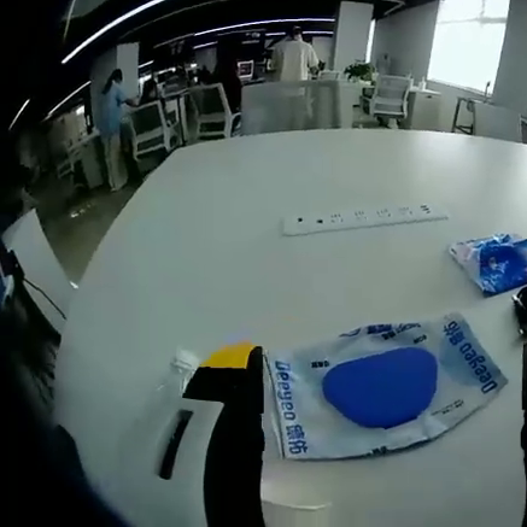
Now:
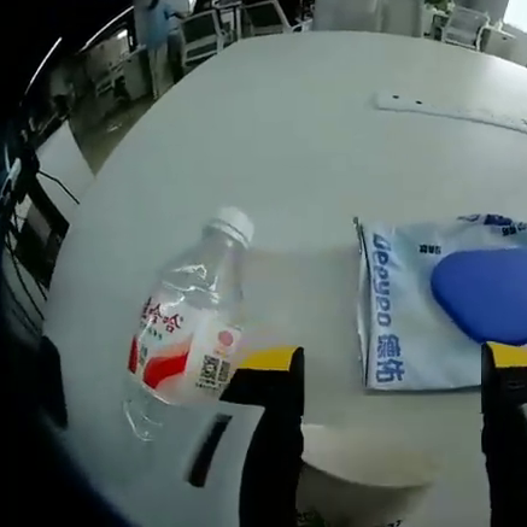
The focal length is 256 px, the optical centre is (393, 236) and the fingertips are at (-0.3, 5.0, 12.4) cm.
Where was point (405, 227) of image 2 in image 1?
[299, 351]
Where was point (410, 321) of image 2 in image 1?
[309, 416]
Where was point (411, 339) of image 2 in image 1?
[311, 427]
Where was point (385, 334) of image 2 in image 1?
[292, 425]
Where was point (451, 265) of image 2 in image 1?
[337, 374]
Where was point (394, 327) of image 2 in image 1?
[298, 420]
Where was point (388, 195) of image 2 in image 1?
[290, 323]
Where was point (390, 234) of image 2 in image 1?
[288, 359]
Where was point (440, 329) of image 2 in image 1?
[332, 420]
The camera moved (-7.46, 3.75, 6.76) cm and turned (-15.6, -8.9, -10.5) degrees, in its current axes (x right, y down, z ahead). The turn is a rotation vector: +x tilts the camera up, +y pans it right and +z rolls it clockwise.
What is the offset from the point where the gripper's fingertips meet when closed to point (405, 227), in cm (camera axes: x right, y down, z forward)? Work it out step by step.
In image 1: (299, 351)
Lens distortion: too large to triangulate
Estimated depth ≈ 18.5 cm
Right of the camera = (x - centre x) × depth / focal length = (405 - 393) × 18.5 / 256 = 0.9 cm
Down from the camera = (y - centre y) × depth / focal length = (227 - 236) × 18.5 / 256 = -0.7 cm
From the fingertips = (right, down, depth) - fingertips = (0.9, -0.7, 18.5) - (-0.3, 5.0, 12.4) = (1.2, -5.7, 6.1) cm
If I closed now, would that point be between the fingertips? no
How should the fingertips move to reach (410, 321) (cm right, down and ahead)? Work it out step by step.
In image 1: (309, 416)
Lens distortion: too large to triangulate
Estimated depth ≈ 14.6 cm
Right of the camera ≈ 1.0 cm
Down from the camera ≈ 5.0 cm
From the fingertips = (right, down, depth) - fingertips = (1.0, 5.0, 14.6) - (-0.3, 5.0, 12.4) = (1.3, 0.0, 2.2) cm
If I closed now, would that point be between the fingertips? no
